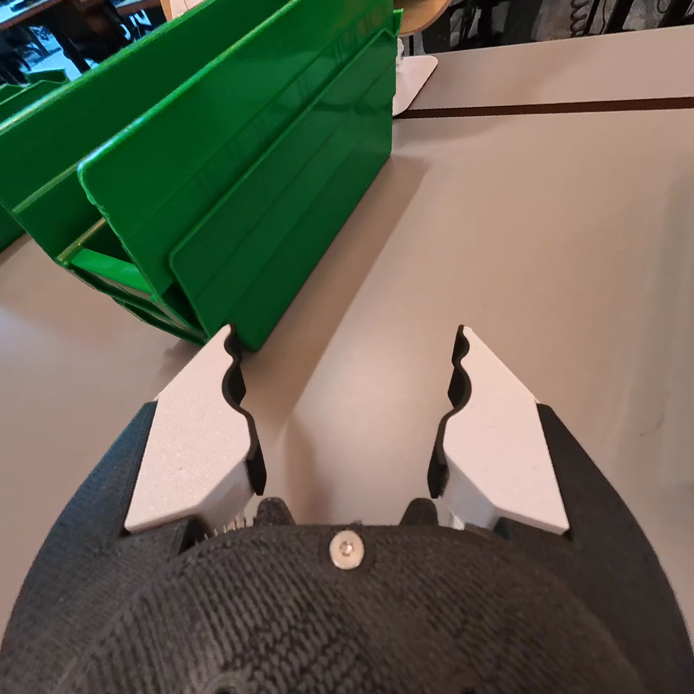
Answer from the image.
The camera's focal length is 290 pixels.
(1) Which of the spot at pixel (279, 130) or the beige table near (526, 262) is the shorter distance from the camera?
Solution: the spot at pixel (279, 130)
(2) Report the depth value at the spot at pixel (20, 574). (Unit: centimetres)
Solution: 17.3 centimetres
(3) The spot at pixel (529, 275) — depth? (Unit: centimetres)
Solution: 20.6 centimetres
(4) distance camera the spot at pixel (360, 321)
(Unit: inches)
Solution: 8.5 inches
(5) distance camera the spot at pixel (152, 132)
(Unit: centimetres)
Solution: 10.7 centimetres
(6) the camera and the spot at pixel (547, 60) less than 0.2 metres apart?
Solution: no
